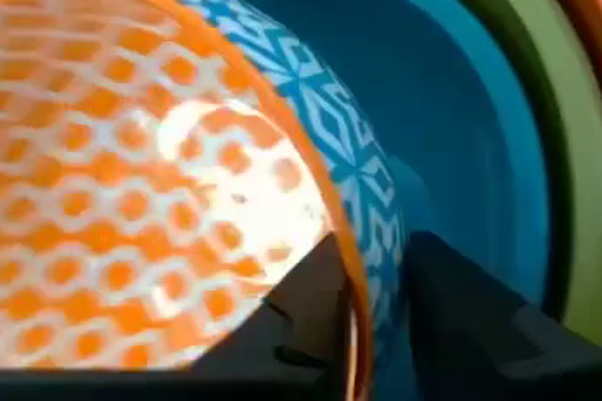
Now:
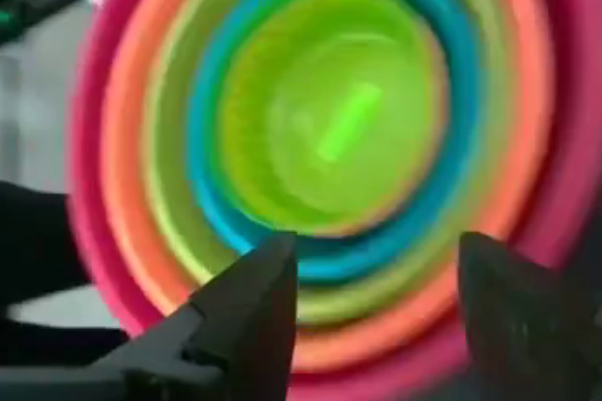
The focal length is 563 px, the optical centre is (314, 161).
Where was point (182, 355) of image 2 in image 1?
on the gripper
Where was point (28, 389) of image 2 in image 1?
on the gripper
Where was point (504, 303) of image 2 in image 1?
on the gripper
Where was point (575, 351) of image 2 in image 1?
on the gripper
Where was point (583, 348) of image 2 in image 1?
on the gripper
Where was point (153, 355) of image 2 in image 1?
on the gripper
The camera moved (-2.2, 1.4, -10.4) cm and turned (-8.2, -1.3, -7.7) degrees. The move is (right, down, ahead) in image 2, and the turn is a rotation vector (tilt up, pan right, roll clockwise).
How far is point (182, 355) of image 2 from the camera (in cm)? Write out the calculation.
In image 1: it moves with the camera, so can't triangulate
Estimated depth: about 6.1 cm
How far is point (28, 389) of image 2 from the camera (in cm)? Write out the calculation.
In image 1: it moves with the camera, so can't triangulate
Estimated depth: about 3.5 cm
